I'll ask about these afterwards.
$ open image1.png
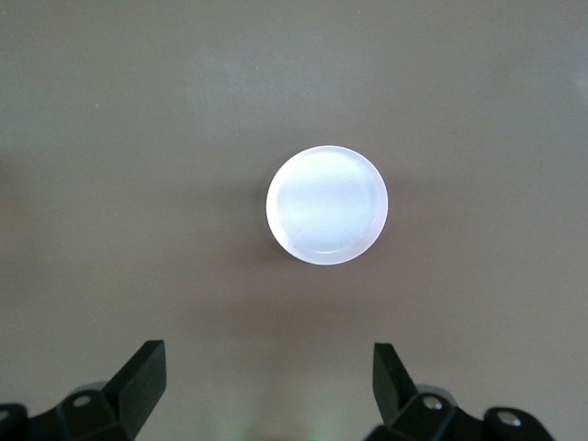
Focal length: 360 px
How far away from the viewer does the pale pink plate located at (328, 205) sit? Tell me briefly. The pale pink plate located at (328, 205) sits about 55.6 cm away.
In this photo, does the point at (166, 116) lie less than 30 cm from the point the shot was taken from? No
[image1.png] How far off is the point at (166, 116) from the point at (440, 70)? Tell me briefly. ~40.5 cm
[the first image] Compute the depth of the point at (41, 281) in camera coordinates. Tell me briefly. Its depth is about 58.3 cm.
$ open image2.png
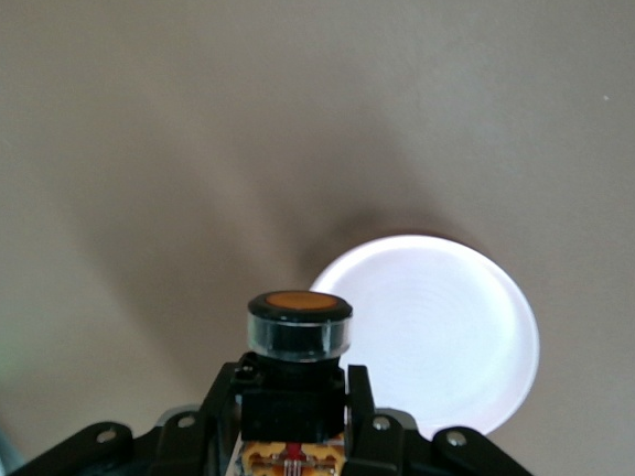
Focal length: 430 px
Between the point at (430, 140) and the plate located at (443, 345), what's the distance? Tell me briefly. I'd say 16.4 cm.
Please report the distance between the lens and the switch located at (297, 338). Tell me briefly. Around 12.6 cm.
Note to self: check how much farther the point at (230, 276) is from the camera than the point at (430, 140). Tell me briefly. Estimated 6.0 cm.
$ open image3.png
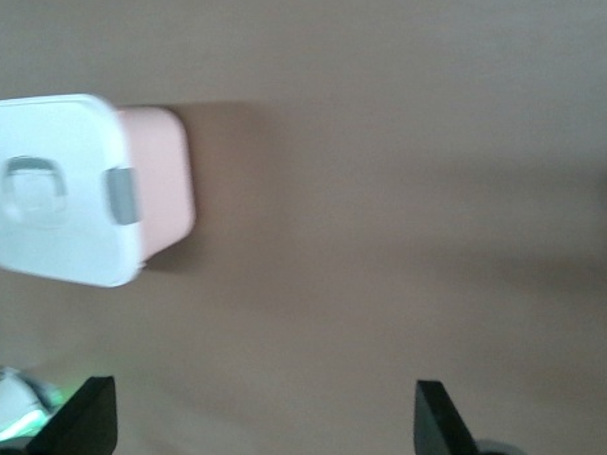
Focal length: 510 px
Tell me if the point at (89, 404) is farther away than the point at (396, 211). No
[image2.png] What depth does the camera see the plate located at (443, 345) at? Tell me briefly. About 34.6 cm from the camera.
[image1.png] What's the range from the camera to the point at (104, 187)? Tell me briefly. I'd estimate 54.6 cm.
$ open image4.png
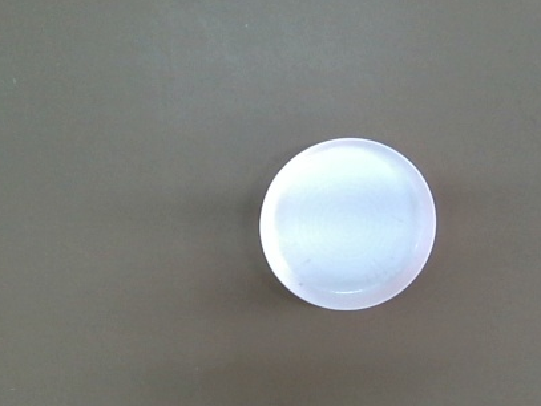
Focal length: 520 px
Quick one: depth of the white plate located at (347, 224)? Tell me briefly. 55.2 cm or so.
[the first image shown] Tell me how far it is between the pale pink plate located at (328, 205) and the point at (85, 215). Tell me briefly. Close to 38.2 cm.
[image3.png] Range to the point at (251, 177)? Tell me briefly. The depth is 68.1 cm.
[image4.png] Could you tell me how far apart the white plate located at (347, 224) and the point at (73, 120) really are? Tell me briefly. Close to 30.4 cm.
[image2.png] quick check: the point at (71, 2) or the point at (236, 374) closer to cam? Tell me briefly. the point at (236, 374)
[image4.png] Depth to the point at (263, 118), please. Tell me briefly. The depth is 54.0 cm.
